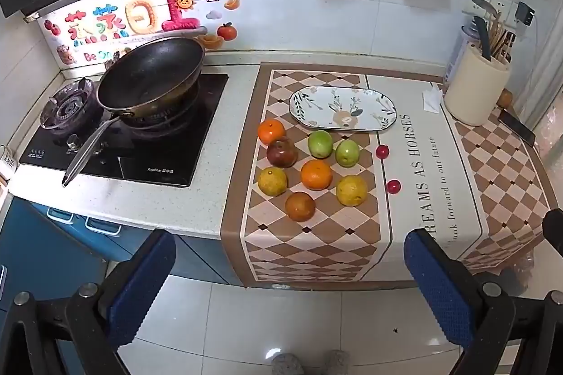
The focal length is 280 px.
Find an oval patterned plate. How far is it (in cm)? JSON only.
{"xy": [314, 102], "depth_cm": 73.0}
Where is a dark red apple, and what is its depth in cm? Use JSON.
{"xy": [282, 152], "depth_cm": 57.3}
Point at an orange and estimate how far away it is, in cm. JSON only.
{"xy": [316, 174], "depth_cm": 54.2}
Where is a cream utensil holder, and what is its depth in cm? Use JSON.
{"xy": [476, 91], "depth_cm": 61.1}
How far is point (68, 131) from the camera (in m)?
0.683
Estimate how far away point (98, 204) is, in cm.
53.8
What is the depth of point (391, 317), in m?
1.034
